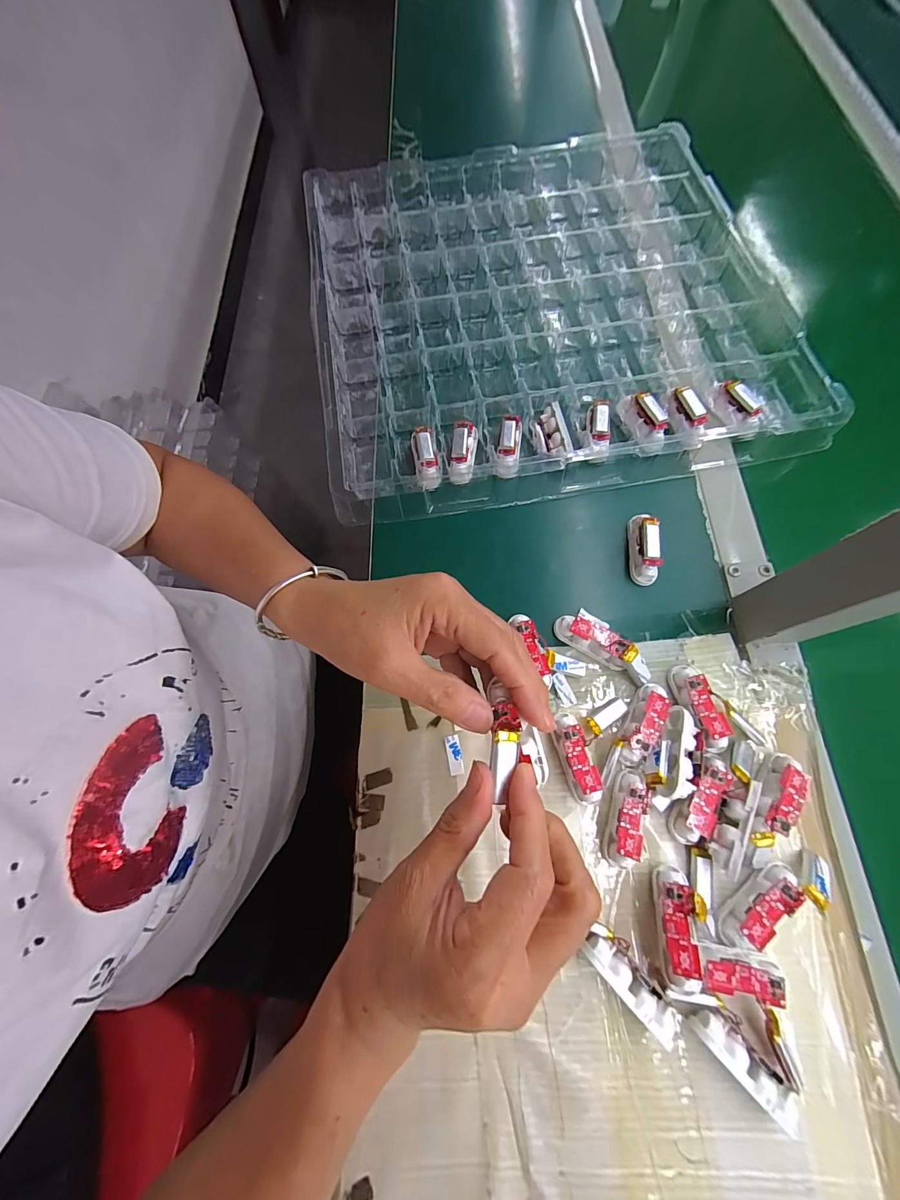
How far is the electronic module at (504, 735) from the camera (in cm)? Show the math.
Opposite edges: (499, 682), (501, 806)
Real size ~ 6.2 cm
Apparent size = sqrt((501 - 499)**2 + (806 - 682)**2) = 124 px
Focal length ~ 400 px
Distance from the camera = focal length * real size / apparent size = 400 * 6.2 / 124 = 20.0 cm
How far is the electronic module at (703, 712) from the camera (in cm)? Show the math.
Opposite edges: (676, 666), (727, 747)
Real size ~ 7.0 cm
Apparent size = sqrt((727 - 676)**2 + (747 - 666)**2) = 96 px
Distance from the camera = focal length * real size / apparent size = 400 * 7.0 / 96 = 29.2 cm
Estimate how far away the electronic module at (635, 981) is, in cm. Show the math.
Opposite edges: (590, 929), (676, 1040)
Real size ~ 8.5 cm
Apparent size = sqrt((676 - 590)**2 + (1040 - 929)**2) = 140 px
Distance from the camera = focal length * real size / apparent size = 400 * 8.5 / 140 = 24.3 cm
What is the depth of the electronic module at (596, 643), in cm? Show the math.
Opposite edges: (557, 619), (650, 679)
Real size ~ 8.6 cm
Apparent size = sqrt((650 - 557)**2 + (679 - 619)**2) = 111 px
Distance from the camera = focal length * real size / apparent size = 400 * 8.6 / 111 = 31.0 cm
